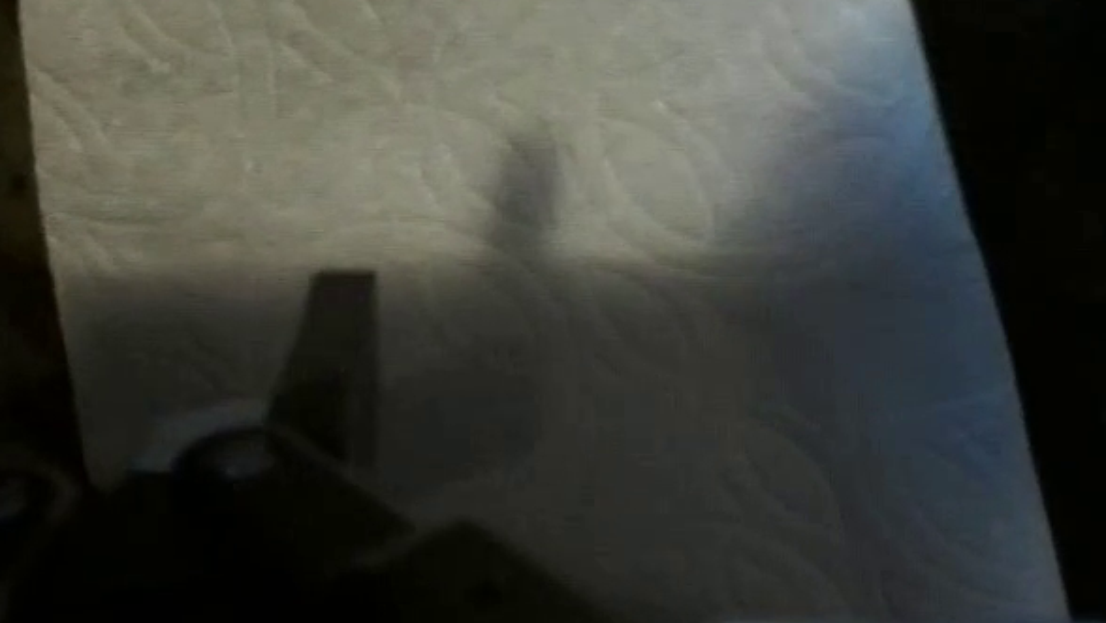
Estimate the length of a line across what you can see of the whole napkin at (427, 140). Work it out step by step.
True size ~ 15.4 cm
Edges: (36, 143), (941, 137)
Size in pixels = sqrt((941 - 36)**2 + (143 - 137)**2) = 905 px
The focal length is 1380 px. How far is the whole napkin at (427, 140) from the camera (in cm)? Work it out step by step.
Distance = focal length * true size / size in pixels = 1380 * 15.4 / 905 = 23.5 cm
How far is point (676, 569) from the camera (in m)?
0.248
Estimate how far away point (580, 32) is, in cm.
22.4
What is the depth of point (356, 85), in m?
0.233
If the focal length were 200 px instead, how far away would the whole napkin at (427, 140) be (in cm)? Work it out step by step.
Distance = focal length * true size / size in pixels = 200 * 15.4 / 905 = 3.4 cm
